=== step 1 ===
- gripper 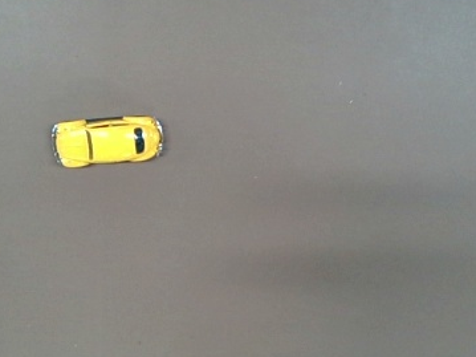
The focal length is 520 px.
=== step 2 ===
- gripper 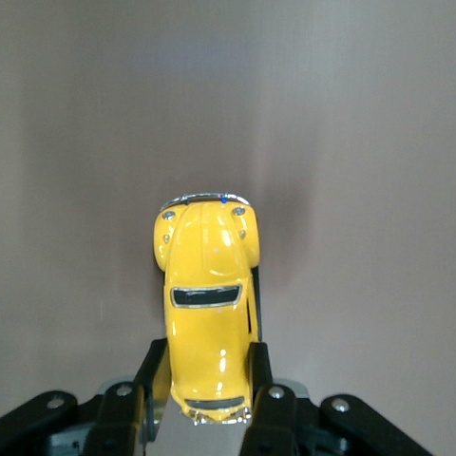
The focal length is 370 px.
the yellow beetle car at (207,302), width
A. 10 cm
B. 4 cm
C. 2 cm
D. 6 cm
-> B. 4 cm
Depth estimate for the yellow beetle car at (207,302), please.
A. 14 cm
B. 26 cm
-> A. 14 cm
